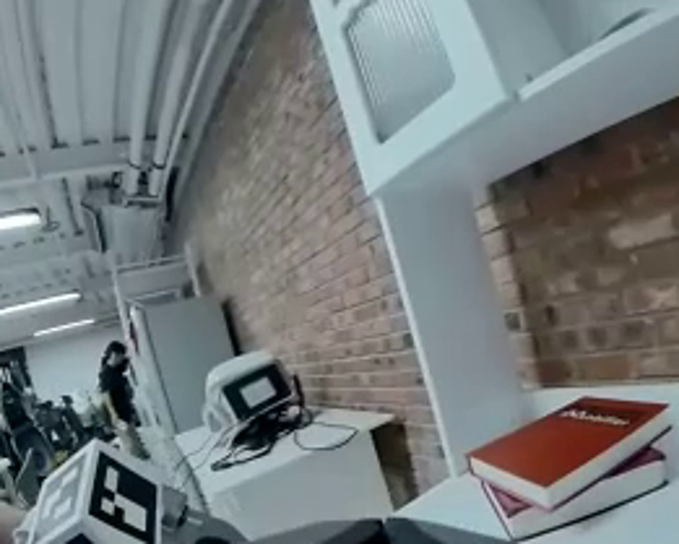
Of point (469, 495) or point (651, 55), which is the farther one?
point (469, 495)

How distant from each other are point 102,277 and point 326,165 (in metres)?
4.078

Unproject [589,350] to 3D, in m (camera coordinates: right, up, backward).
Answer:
(0.478, -0.142, -0.655)

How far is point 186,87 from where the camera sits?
2.015 m

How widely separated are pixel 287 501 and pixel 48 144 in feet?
10.015

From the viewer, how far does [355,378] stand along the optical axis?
140.2 centimetres

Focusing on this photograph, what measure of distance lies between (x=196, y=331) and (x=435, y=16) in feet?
7.668

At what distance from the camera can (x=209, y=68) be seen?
78.31 inches

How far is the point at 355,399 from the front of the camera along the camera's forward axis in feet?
4.682

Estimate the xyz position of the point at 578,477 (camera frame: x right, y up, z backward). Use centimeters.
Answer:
(26.5, -22.6, -35.3)

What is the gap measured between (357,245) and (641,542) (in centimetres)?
107.9

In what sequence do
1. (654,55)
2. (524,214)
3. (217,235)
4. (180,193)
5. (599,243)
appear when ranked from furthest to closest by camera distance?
1. (180,193)
2. (217,235)
3. (524,214)
4. (599,243)
5. (654,55)

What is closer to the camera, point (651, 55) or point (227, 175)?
point (651, 55)

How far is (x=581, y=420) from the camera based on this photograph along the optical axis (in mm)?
468

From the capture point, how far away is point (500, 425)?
0.669m

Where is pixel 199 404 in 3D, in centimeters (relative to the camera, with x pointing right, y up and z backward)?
(-87.9, -79.8, -229.8)

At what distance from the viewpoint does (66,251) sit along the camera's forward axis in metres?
3.900

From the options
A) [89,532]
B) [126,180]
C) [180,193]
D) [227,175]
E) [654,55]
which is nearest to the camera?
[89,532]

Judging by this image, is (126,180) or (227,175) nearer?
(227,175)

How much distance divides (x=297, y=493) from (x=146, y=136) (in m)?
2.567

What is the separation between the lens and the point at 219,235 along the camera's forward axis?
2513 mm

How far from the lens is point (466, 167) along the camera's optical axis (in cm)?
61.6

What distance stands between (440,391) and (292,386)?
3.025ft
